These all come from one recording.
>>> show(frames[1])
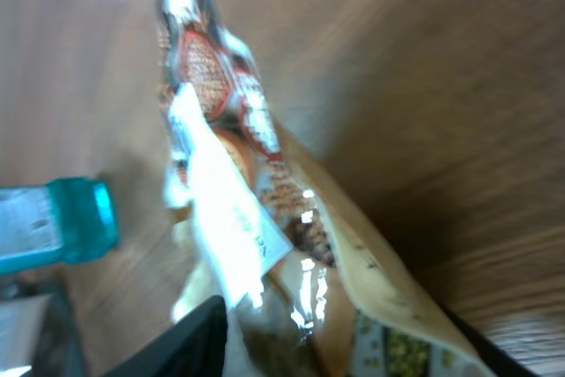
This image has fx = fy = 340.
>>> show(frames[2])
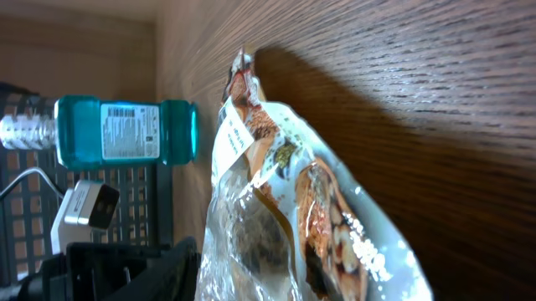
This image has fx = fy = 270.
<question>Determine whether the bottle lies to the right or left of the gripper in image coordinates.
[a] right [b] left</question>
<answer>b</answer>
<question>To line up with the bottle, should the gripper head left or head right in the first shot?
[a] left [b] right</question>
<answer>a</answer>
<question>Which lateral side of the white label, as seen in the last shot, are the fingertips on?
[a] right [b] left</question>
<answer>a</answer>
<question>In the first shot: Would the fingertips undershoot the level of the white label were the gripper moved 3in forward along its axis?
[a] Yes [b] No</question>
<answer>a</answer>
